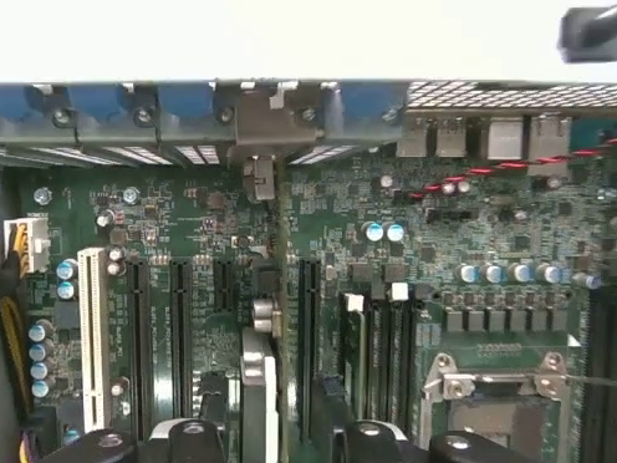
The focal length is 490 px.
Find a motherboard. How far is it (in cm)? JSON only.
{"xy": [409, 289], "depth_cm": 22.7}
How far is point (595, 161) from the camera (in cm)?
23.4
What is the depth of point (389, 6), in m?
0.081
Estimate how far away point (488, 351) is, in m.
0.241
